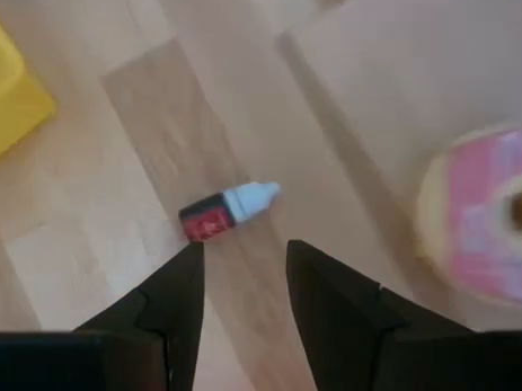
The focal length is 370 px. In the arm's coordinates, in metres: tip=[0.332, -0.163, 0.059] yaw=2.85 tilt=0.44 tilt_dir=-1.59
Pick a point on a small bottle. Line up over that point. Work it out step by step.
Small bottle: pixel (215, 214)
Where the gripper would land: (256, 241)
Error right in the picture ≈ -0.018 m
Error up in the picture ≈ 0.012 m
Picture right, in the arm's axes = (cos(yaw), sin(yaw)) = (cos(2.85), sin(2.85)) = (-0.958, 0.287)
Picture up, in the arm's axes = (-sin(yaw), cos(yaw)) = (-0.287, -0.958)
Move = error right × picture right + error up × picture up = -0.018 × (-0.958, 0.287) + 0.012 × (-0.287, -0.958) = (0.014, -0.017) m
New position = tip + move = (0.332, -0.163) + (0.014, -0.017) = (0.346, -0.180) m
Length of the move = √(0.014² + (-0.017)²) = 0.022 m
Lined up before moving (within 0.02 m)? 0.022 ≥ 0.02, so no
